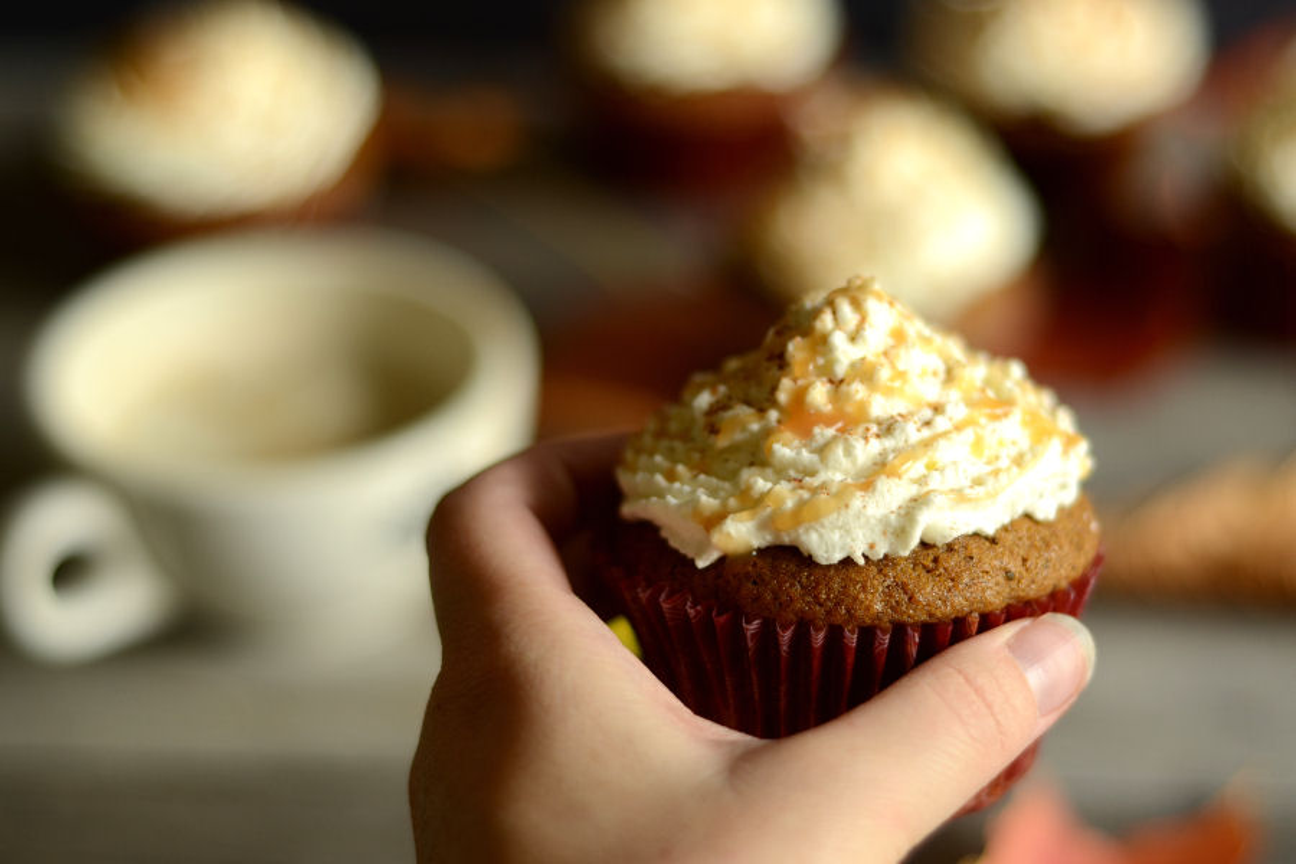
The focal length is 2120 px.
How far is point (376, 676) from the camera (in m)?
0.47
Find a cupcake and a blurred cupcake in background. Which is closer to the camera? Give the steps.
Cupcake: at (846, 517), depth ≈ 28.9 cm
Blurred cupcake in background: at (903, 213), depth ≈ 53.4 cm
Compare the depths: 28.9 < 53.4
Closer: cupcake
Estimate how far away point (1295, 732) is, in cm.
45.1
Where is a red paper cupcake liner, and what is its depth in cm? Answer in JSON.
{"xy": [802, 658], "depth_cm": 30.2}
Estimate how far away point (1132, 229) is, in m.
0.59
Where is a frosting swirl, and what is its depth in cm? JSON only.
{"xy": [854, 442], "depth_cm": 29.1}
